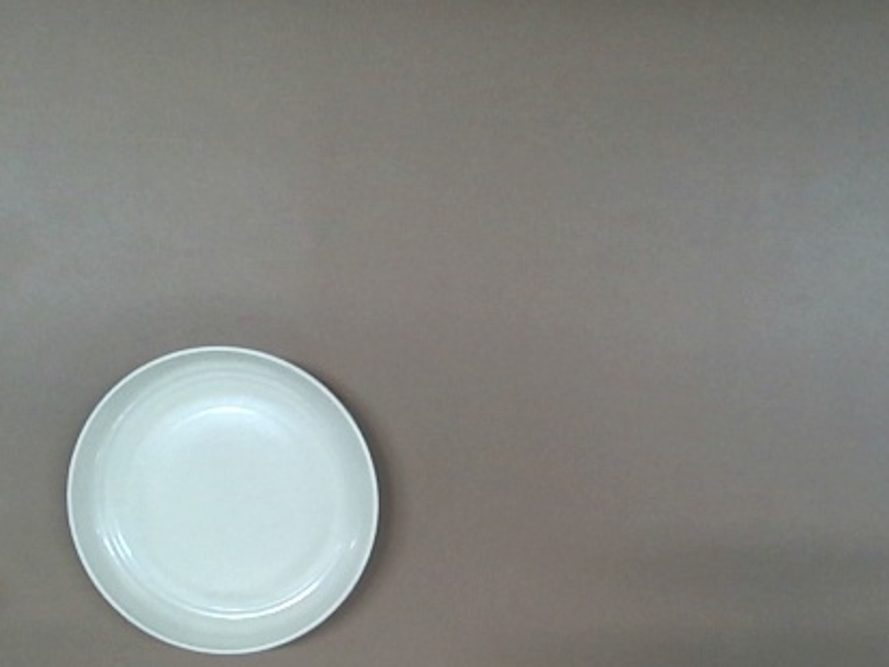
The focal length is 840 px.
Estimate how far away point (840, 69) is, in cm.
51.8
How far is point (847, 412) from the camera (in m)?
0.54
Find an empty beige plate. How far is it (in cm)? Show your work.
Position in the image: (222, 498)
Endpoints: (67, 501), (379, 501)
Size in pixels = 379 - 67 = 312 px
Physical size ~ 20.0 cm
Distance = focal length * physical size / size in pixels = 840 * 20.0 / 312 = 53.8 cm
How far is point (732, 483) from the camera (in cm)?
54.7
